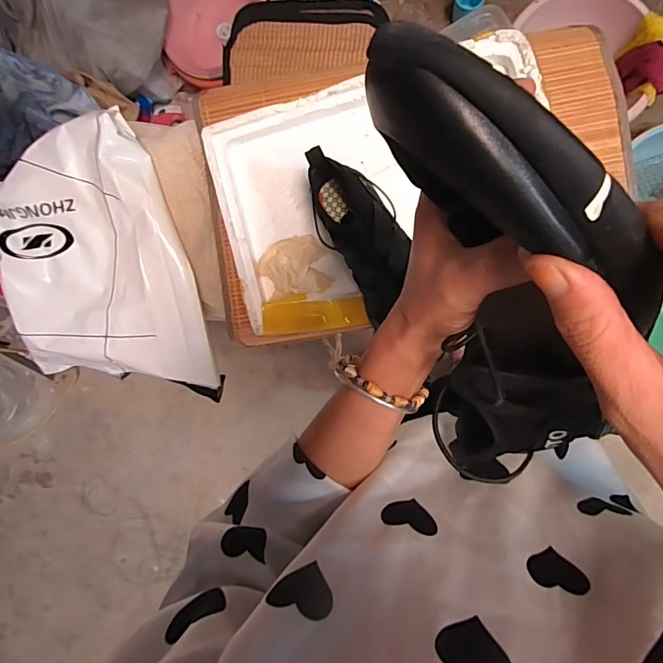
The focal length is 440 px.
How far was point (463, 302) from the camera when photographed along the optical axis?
7.97 inches

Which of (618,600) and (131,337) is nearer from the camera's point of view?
(618,600)

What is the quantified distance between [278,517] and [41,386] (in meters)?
1.515

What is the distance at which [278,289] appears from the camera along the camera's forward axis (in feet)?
2.041

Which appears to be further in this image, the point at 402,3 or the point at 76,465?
the point at 76,465

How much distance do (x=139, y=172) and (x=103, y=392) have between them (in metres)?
1.101

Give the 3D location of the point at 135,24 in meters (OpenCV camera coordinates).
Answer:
(-0.506, -0.798, 1.077)

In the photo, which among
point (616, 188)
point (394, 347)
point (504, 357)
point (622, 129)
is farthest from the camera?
point (622, 129)

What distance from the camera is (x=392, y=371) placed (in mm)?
262

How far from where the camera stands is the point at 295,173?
0.616 metres

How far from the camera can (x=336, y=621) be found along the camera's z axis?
0.223 m

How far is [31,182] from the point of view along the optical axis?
0.633 meters

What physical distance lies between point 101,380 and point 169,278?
1.034m

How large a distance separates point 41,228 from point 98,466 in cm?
111.5

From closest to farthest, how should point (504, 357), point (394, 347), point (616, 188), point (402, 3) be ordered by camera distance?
point (616, 188) → point (504, 357) → point (394, 347) → point (402, 3)

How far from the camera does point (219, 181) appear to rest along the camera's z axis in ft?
1.966

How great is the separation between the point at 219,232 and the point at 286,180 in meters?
0.132

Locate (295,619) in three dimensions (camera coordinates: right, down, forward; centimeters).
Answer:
(-1.7, 13.3, 22.2)

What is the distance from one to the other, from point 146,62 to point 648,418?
4.474 ft

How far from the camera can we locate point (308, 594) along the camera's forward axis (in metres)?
0.234

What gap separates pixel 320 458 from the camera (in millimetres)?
294

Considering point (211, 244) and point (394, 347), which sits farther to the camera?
point (211, 244)

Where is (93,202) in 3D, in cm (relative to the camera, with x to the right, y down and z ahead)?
(-34.4, -19.2, 63.3)
